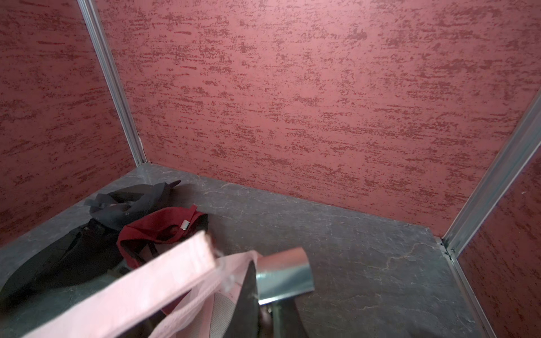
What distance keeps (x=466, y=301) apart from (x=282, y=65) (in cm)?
65.6

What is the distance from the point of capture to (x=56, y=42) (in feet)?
1.91

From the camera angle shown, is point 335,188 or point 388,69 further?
point 335,188

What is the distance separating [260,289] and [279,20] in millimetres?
537

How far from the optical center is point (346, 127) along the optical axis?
517 millimetres

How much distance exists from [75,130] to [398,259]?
107.8 cm

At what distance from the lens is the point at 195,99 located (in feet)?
2.14

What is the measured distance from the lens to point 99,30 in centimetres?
65.3

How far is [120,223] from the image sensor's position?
46.9 centimetres

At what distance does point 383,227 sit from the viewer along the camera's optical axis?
1.875ft

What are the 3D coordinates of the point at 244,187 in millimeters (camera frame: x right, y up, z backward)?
(-85, -79, -722)

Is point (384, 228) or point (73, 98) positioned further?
point (73, 98)

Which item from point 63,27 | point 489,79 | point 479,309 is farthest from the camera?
point 63,27

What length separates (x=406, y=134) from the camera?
0.48 m

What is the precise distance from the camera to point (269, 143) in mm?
624

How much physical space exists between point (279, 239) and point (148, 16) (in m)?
0.73

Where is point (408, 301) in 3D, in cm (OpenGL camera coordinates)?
(30.4, -27.3, -40.7)

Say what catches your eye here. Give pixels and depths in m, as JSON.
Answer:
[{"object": "dark red cap", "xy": [163, 231], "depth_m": 0.488}, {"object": "silver metal buckle", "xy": [283, 278], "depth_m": 0.069}]
